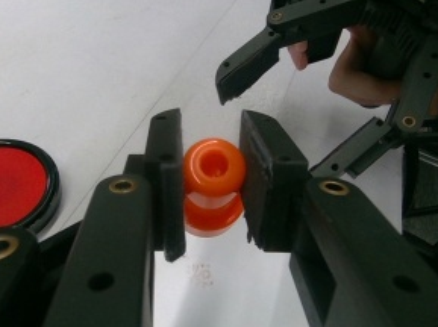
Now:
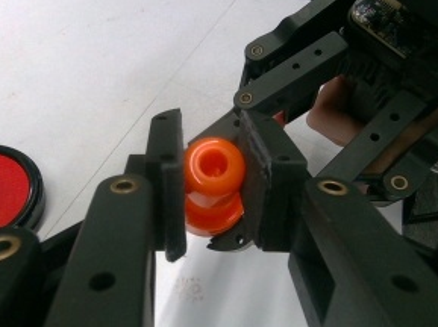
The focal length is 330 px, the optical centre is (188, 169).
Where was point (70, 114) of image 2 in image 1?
[82, 110]
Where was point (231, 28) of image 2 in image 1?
[234, 24]
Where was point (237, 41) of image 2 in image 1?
[240, 38]
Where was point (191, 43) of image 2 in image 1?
[196, 40]
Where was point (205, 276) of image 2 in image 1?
[214, 262]
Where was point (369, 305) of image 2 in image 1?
on the gripper
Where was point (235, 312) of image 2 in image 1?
[244, 296]
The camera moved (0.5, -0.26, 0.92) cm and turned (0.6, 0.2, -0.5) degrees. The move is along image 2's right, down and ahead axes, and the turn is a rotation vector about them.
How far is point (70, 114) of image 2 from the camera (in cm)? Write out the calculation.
Same point in image 1: (82, 110)
Lens distortion: small
Without the rotation = (82, 110) rotated by (-0.6, -0.2, 0.5) degrees = (81, 113)
Shift in x = 81 − 70 = 11 px
Pixels from centre = 81 − 188 = -107 px
Depth = (focal length × move right − pixels from centre × move ahead) ÷ shift = (330 × 0.5 − (-107) × 0.92) ÷ 11 = (165 − (-98.44)) ÷ 11 = 263.44 ÷ 11 = 23.9 cm
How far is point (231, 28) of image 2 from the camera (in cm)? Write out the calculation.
Same point in image 1: (234, 24)
Lens distortion: small
Without the rotation = (234, 24) rotated by (-0.6, -0.2, 0.5) degrees = (234, 29)
Shift in x = 234 − 231 = 3 px, too small to triangulate
Depth ≈ 33.9 cm
